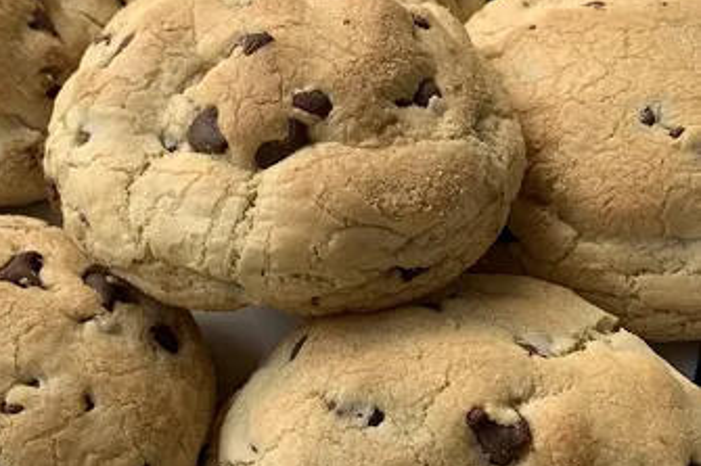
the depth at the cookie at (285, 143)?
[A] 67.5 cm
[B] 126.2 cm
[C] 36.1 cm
[C] 36.1 cm
